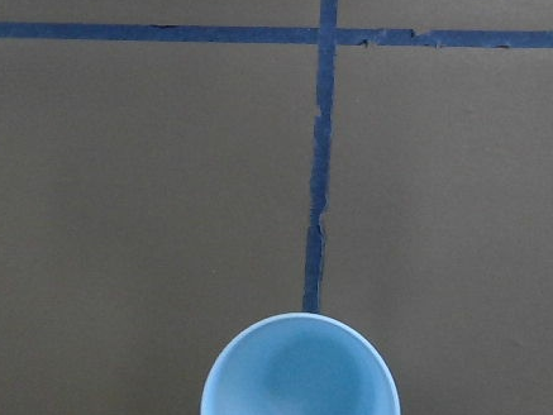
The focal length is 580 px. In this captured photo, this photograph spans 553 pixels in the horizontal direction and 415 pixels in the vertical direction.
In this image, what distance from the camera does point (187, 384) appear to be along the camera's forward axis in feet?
1.025

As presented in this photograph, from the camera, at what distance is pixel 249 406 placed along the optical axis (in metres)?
0.283

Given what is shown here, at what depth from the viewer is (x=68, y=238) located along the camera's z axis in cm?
33.3

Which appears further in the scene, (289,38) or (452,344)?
(289,38)

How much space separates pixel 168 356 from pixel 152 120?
0.131 metres

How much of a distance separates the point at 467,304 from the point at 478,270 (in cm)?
1.9

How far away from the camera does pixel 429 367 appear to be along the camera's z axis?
0.297 m

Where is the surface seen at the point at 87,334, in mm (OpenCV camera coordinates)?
(-102, 69, 323)

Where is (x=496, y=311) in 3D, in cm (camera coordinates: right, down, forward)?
(11.4, 5.4, 29.6)

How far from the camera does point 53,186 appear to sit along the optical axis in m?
0.338

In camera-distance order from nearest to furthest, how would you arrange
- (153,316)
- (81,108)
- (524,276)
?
1. (524,276)
2. (153,316)
3. (81,108)

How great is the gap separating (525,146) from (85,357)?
26.3 centimetres

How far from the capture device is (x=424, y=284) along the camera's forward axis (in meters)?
0.303

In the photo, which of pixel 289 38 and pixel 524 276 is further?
pixel 289 38

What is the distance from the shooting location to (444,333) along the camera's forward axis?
29.8 cm

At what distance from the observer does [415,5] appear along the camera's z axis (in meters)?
0.325

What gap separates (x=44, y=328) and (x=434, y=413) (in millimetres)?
213

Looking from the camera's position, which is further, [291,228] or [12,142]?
[12,142]

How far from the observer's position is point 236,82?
0.333 meters

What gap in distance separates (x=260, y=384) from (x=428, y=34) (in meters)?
0.208

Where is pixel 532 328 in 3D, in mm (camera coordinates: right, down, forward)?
(131, 62, 293)

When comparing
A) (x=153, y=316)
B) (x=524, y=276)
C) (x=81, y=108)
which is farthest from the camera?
(x=81, y=108)

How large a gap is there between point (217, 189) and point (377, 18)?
13.1 centimetres
